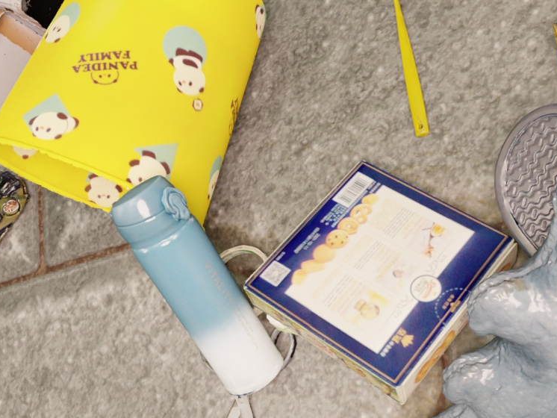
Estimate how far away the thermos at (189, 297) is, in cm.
63.0
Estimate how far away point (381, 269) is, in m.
0.61
